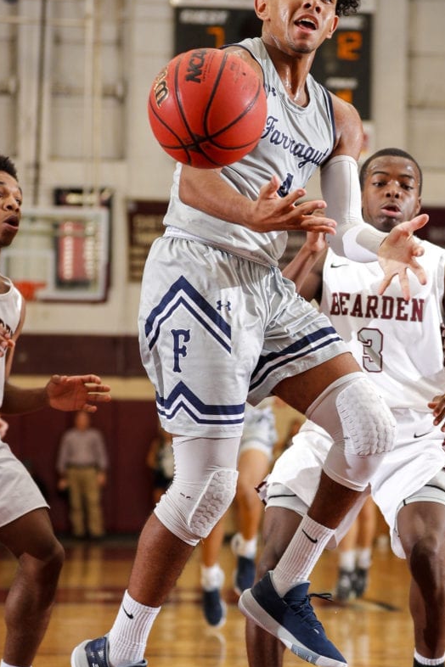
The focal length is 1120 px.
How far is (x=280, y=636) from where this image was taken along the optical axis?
11.5ft

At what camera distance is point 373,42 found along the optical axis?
15315mm

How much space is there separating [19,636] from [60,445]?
11439 millimetres

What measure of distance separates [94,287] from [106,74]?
13.8 feet

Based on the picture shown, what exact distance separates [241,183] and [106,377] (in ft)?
40.0

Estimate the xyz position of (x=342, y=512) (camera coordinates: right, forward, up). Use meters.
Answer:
(0.39, 3.62, -0.58)

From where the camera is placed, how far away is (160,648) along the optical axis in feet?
20.8

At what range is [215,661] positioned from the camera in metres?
5.88

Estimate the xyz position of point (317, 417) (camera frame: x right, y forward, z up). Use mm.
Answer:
(295, 3490, -263)

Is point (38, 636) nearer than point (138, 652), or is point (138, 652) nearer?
point (138, 652)

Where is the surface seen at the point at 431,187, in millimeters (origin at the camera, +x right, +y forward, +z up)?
(2920, 15671, 2043)

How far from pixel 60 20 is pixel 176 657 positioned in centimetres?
1105

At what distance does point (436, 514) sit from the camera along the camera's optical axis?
13.1 feet

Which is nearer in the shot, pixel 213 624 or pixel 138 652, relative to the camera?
pixel 138 652

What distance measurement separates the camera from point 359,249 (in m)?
3.55

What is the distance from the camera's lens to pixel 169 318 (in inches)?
132

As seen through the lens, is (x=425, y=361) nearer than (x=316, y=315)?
No

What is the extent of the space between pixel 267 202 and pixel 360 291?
1.63 m

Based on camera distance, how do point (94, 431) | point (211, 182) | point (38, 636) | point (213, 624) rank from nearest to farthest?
point (211, 182) < point (38, 636) < point (213, 624) < point (94, 431)

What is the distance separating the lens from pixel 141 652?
3.41 meters

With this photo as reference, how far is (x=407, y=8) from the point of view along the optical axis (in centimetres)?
1556

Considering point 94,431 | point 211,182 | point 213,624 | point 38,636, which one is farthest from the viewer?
point 94,431

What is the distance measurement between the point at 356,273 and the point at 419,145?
37.9 ft
